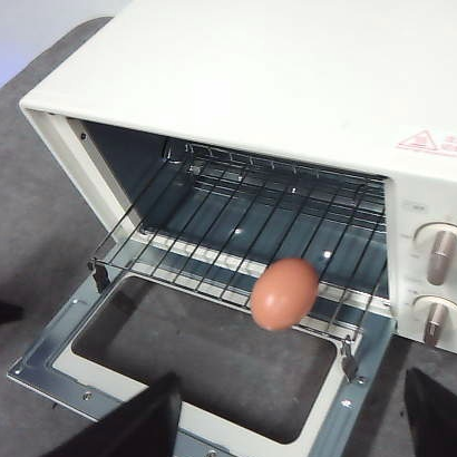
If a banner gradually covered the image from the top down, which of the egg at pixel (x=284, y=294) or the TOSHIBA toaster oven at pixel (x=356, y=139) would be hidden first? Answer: The TOSHIBA toaster oven.
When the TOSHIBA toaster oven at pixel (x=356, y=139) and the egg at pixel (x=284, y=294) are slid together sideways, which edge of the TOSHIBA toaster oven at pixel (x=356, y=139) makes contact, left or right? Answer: Left.
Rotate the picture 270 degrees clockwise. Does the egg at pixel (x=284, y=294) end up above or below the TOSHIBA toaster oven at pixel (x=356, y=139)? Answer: Below.
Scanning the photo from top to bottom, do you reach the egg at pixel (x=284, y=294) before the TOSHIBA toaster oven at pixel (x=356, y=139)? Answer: No.
